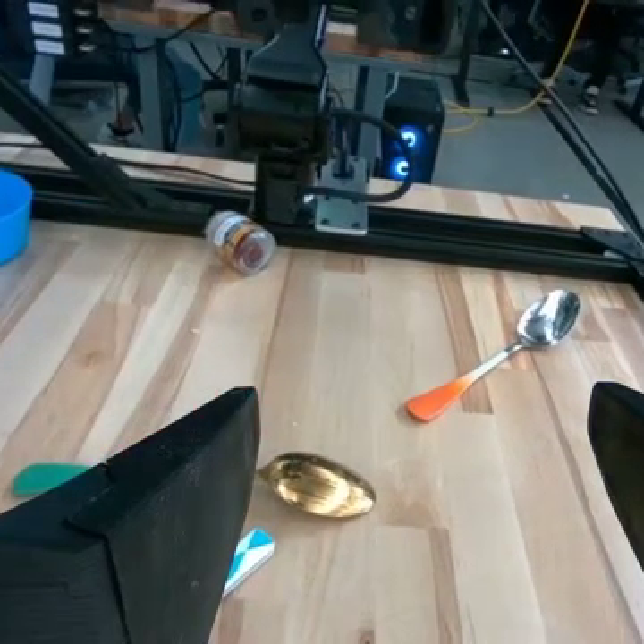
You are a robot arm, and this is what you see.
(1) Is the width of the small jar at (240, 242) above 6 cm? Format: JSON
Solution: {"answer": false}
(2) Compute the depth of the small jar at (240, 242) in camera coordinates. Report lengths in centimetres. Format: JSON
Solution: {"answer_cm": 49.9}
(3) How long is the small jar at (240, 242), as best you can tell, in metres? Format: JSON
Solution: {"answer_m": 0.065}
